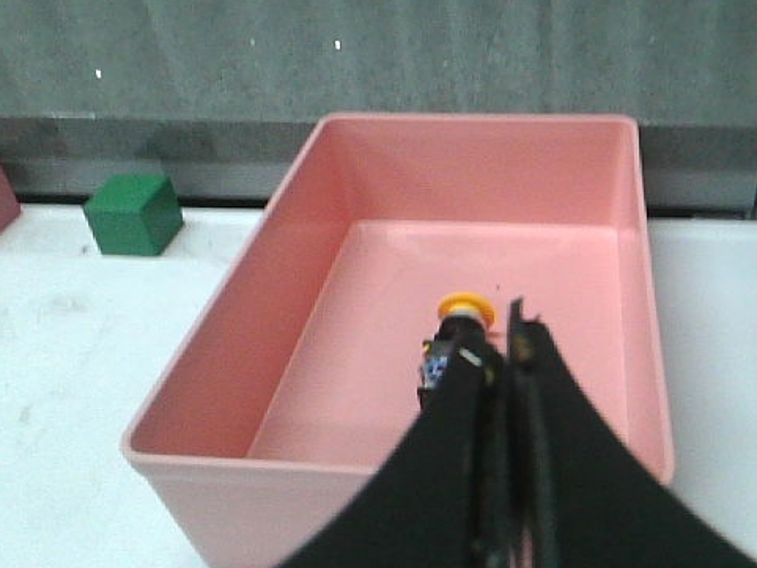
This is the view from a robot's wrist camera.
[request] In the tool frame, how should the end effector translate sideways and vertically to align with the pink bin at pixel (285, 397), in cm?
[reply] left 13.4 cm, down 23.3 cm
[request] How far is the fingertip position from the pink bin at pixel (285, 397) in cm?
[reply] around 41.2 cm
